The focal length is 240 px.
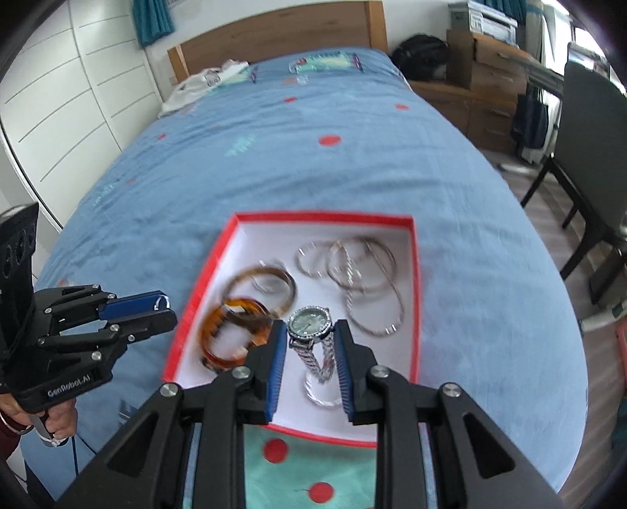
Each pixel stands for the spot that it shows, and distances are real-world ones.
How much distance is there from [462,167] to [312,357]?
0.387 metres

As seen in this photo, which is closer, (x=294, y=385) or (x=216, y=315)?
(x=294, y=385)

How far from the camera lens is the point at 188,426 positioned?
2.38 inches

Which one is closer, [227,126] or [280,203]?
[280,203]

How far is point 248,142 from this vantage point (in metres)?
0.478

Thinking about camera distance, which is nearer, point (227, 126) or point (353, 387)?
point (353, 387)

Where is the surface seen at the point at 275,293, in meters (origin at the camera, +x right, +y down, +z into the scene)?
(-0.035, 0.030, 0.242)

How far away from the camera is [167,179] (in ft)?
1.466

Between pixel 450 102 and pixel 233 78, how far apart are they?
1.294m

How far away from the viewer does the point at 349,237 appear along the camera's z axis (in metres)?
0.261

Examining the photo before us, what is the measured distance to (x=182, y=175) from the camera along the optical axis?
44.1 cm

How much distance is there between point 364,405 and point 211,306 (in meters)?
0.210

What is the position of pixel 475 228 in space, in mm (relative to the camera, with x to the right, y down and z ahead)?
(200, -42, 240)

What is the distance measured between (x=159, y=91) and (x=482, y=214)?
7.745ft

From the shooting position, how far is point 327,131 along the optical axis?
0.450 metres

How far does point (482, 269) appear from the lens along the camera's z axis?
0.207 metres

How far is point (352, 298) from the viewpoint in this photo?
223 millimetres
